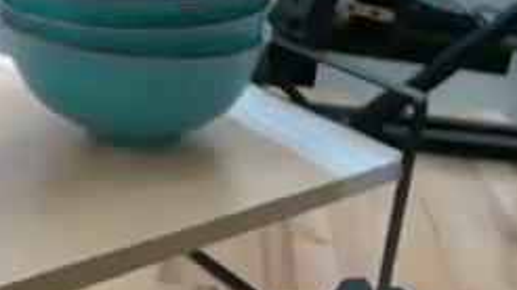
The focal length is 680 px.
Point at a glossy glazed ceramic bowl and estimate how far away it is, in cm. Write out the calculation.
Location: (223, 38)
Opposite edges: (4, 23), (262, 33)
Size in the image = sqrt((262 - 4)**2 + (33 - 23)**2) = 258 px
Actual size ~ 10.0 cm
Depth = focal length * actual size / size in the image = 680 * 10.0 / 258 = 26.4 cm
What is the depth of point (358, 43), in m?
0.545
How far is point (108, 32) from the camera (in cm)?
24.8
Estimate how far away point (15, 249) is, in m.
0.214
